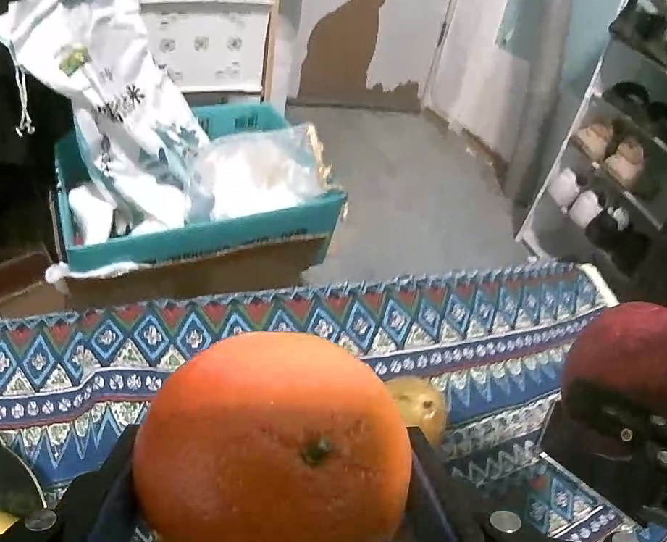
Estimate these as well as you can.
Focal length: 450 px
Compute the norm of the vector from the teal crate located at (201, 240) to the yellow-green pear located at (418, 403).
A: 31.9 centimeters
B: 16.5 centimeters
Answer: A
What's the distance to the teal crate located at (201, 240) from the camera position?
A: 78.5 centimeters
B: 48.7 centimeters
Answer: B
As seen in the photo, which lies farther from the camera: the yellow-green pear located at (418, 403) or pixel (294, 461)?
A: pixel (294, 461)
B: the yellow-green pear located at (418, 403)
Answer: B
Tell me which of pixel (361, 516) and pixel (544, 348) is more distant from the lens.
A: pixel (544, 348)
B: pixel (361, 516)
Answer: A
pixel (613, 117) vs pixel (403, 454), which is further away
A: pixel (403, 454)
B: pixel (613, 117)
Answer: B
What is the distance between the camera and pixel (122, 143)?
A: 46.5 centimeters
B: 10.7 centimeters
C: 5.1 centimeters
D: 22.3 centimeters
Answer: A
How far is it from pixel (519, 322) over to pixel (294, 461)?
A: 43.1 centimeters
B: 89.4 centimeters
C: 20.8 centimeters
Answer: A
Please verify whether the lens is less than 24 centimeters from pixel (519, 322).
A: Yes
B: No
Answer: B
